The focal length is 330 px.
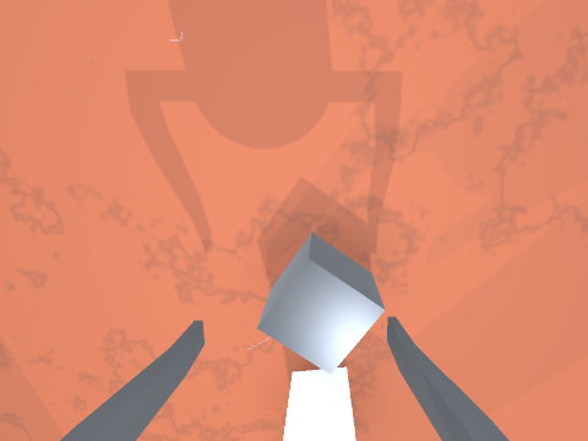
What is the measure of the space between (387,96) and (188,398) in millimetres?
235

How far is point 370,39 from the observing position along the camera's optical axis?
0.169 m

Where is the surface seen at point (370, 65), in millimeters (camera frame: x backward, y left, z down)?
(-172, -41, -82)

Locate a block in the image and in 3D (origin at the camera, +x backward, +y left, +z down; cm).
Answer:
(320, 407), at (-18.8, -1.6, 10.6)

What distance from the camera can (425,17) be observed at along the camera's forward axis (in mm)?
164

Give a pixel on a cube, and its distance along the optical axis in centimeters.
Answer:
(321, 304), 15.8 centimeters

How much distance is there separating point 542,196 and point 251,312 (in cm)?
18.7

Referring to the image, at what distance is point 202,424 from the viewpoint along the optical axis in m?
0.238

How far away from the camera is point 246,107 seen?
0.601ft

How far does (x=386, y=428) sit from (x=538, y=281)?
0.141 m

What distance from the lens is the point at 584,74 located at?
6.42 inches

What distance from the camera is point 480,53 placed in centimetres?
16.6

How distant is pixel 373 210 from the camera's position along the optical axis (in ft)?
0.625

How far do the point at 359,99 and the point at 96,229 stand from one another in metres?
0.174

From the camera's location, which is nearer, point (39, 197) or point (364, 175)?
point (364, 175)

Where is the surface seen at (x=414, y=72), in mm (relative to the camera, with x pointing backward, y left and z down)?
(-171, -64, -78)

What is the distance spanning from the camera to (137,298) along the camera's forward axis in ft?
0.714
